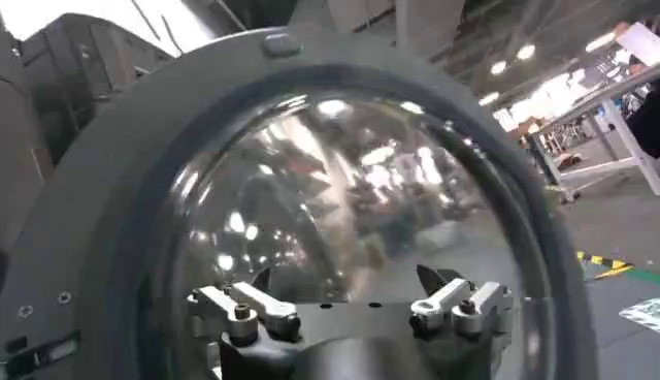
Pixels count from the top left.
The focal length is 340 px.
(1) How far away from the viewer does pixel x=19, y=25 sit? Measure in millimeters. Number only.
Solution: 1277
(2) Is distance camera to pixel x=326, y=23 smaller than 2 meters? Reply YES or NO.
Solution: NO
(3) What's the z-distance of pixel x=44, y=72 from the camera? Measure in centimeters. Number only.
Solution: 41.1
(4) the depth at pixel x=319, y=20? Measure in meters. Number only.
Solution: 4.607
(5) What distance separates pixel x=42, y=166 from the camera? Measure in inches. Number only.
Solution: 12.2
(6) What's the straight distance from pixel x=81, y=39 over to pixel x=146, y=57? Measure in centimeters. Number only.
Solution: 10.0
